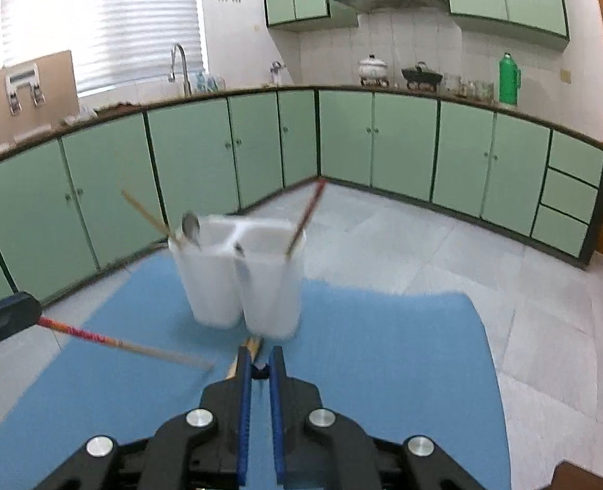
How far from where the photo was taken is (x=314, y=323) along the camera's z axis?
1.326ft

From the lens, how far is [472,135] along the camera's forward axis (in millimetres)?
1637

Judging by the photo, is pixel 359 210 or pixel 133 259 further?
pixel 359 210

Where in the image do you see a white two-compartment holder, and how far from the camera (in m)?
[242, 281], 0.338 m

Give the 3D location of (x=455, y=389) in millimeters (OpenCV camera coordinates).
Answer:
(179, 155, 303)

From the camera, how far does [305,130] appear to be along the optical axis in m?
2.254

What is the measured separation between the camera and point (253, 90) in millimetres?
1752

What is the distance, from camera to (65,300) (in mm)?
1189

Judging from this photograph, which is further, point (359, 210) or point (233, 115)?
point (359, 210)

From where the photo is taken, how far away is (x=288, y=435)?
0.071 m

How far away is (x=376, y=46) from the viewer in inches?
86.98

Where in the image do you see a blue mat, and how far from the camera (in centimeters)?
(388,354), 35.5 centimeters

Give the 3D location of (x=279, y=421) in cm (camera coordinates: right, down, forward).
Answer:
(-0.5, 4.7, 7.6)

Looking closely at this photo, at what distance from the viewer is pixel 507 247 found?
1.606 meters

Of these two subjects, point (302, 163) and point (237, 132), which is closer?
point (237, 132)

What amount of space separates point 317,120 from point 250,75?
0.668m

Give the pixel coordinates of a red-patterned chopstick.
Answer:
(112, 341)

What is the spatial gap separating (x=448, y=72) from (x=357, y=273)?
5.796 feet

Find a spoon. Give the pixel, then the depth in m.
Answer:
[191,227], 0.375 m

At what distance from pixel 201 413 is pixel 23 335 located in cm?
152.1

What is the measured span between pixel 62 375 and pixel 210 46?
7.727 feet
